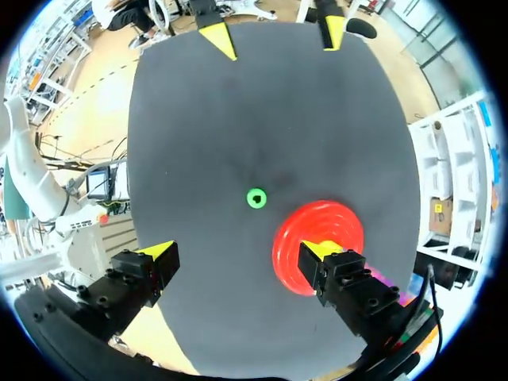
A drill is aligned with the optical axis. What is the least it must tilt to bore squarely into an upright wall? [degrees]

88

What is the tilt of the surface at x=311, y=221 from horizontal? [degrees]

5

